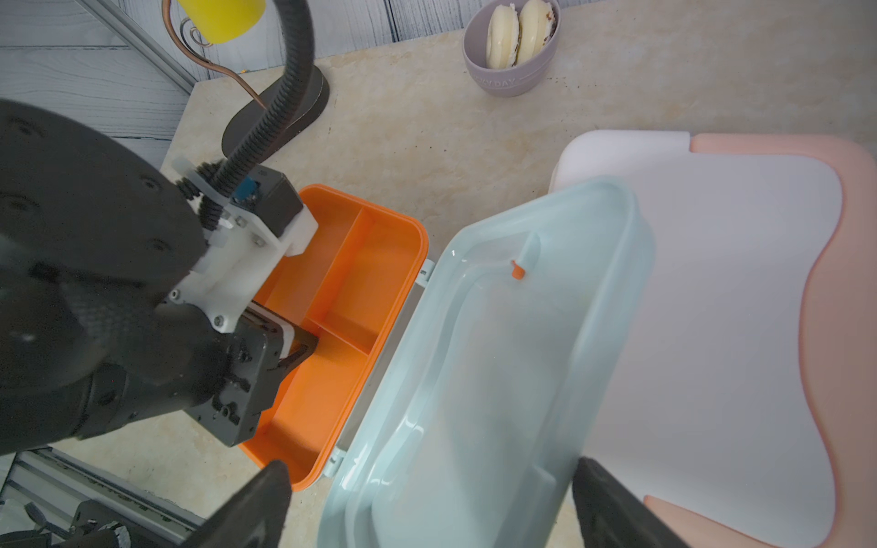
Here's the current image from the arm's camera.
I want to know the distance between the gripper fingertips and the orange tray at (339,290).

About 0.202 m.

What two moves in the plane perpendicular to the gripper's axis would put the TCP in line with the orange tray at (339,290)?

Left 0.085 m / down 0.036 m.

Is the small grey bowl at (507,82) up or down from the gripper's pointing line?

Up.

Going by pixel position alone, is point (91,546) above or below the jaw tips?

Below.

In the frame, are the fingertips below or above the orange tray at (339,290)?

Below.

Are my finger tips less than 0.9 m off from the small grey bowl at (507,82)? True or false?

True

